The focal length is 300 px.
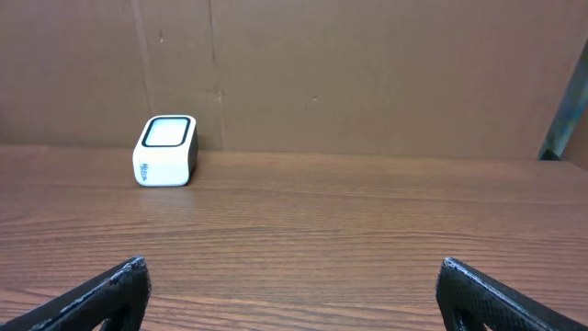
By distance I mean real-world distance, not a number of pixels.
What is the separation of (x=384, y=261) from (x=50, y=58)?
0.711 meters

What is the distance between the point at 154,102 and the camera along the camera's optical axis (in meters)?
0.614

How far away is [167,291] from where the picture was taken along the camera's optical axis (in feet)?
1.014

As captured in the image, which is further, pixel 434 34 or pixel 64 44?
pixel 64 44

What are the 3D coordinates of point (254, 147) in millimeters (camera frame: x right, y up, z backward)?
(-81, 36, -646)

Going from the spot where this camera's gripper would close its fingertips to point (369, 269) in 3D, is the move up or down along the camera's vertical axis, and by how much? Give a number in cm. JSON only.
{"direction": "down", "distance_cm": 8.6}

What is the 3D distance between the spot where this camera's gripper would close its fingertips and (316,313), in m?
0.226

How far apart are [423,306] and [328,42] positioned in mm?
448

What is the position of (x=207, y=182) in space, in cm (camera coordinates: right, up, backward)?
(-14.7, -3.2, -52.0)

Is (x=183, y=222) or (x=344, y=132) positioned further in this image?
(x=344, y=132)

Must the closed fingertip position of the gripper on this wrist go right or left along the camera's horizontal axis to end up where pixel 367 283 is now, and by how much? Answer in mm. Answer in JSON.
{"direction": "right", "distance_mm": 83}

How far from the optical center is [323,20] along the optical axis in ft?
1.743

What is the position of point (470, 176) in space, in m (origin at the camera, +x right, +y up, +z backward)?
(0.336, -0.022, -0.555)

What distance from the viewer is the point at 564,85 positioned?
21.88 inches

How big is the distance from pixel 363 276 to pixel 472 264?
13.7 cm

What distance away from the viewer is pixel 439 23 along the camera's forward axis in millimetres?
522

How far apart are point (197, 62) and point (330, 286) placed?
47.2cm

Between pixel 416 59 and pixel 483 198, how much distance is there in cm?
27.2

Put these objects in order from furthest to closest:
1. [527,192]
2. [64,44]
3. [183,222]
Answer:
[64,44] > [527,192] > [183,222]

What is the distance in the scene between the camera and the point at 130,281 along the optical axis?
0.085 metres

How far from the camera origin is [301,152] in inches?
25.39

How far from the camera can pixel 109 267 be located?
0.338 metres

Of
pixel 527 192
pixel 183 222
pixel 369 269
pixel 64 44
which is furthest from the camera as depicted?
pixel 64 44

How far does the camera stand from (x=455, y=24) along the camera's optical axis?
1.709 feet

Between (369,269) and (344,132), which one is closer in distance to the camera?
(369,269)

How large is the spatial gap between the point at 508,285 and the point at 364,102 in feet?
1.252

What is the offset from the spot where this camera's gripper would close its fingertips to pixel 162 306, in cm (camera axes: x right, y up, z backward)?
(-12.8, -10.6, -19.8)
